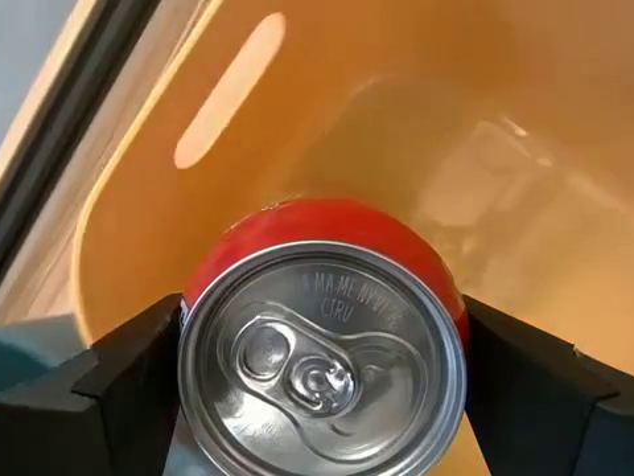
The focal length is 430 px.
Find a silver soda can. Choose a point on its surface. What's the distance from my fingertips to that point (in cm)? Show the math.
Where the fingertips would meet: pixel (325, 316), depth ≈ 11.0 cm
Silver soda can: pixel (322, 356), depth ≈ 7.6 cm
Ahead = object depth − fingertip depth = 7.6 − 11.0 = -3.4 cm
Right of the fingertips ≈ -0.3 cm
Down from the fingertips ≈ 0.1 cm
Distance = √(ahead² + right² + down²) = √((-3.4)² + (-0.3)² + 0.1²) = 3.4 cm
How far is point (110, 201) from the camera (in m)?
0.13
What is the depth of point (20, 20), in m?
1.18
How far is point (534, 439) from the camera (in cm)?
7.3
